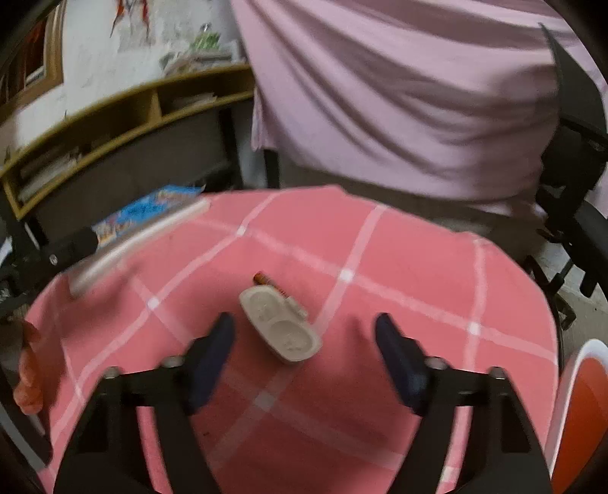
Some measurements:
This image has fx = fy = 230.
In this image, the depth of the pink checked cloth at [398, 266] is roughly 0.165 metres.
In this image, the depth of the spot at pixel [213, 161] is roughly 1.177 metres.
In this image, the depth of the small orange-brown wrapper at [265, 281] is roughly 0.159 metres.
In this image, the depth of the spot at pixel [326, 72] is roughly 0.648 metres.
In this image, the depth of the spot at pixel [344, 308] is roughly 0.145 metres.
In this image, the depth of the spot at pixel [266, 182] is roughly 1.252 metres.
